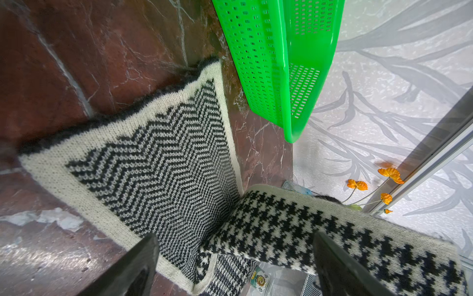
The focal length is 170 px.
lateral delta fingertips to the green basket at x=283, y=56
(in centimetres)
right by 4.6
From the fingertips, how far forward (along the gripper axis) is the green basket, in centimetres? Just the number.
11.5
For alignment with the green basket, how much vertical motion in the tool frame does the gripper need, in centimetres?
up by 8.9
